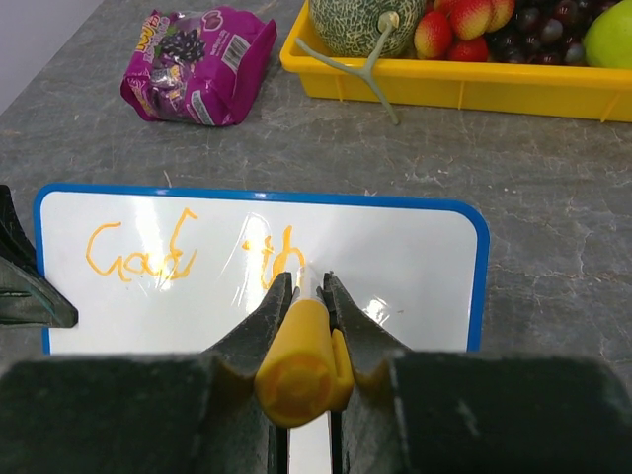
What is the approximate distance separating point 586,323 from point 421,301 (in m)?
0.168

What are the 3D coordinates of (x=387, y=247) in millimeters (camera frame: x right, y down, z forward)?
(40, 5, 209)

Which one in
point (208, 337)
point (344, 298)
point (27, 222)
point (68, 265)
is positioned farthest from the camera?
point (27, 222)

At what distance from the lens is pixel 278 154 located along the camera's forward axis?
423 mm

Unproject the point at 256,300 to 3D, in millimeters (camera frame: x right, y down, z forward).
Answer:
(-35, 38, 233)

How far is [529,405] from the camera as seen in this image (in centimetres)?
3.2

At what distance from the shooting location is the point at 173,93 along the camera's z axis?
1.427 ft

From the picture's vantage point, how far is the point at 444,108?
40.1cm

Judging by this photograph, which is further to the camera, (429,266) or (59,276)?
(59,276)

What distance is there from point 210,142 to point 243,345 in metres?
0.409

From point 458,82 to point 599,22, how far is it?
133 mm

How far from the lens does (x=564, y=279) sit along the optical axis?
302 mm

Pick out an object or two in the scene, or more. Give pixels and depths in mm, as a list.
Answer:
- melon (360,22): 366 mm
- yellow cap (298,360): 67 mm

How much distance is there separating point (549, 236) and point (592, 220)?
0.122 ft

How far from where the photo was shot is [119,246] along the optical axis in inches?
10.07

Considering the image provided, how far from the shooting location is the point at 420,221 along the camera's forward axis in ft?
0.666

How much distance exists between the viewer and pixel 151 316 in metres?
0.254

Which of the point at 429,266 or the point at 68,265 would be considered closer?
the point at 429,266
